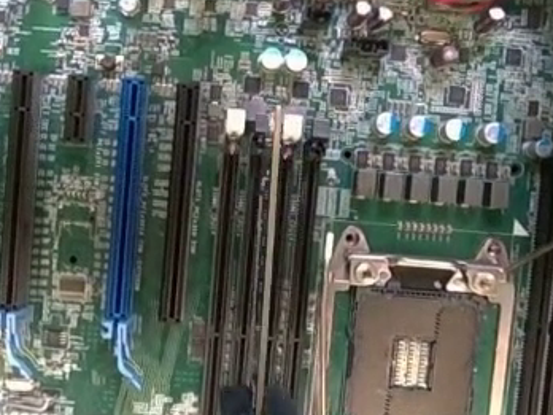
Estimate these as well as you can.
Is the camera more than 4 inches away from the silver cpu socket at pixel <418, 355>?
yes

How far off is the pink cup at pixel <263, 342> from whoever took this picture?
not in view

Given 20 inches, is the ram at pixel <270, 239> nearer the camera than that?
yes

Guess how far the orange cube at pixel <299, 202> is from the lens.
not in frame

